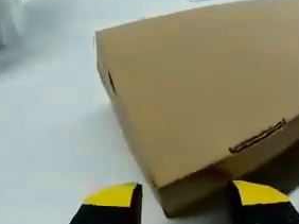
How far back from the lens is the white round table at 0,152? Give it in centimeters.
22.7 cm from the camera.
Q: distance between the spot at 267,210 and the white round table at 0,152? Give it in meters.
Straight line: 0.275 m.
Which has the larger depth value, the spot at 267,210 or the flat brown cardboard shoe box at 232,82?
The flat brown cardboard shoe box at 232,82 is the farther one.
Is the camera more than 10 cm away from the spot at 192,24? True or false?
true
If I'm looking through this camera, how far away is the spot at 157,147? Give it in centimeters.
Depth: 11.1 cm.
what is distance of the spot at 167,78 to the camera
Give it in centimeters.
I'd estimate 14.1 cm.
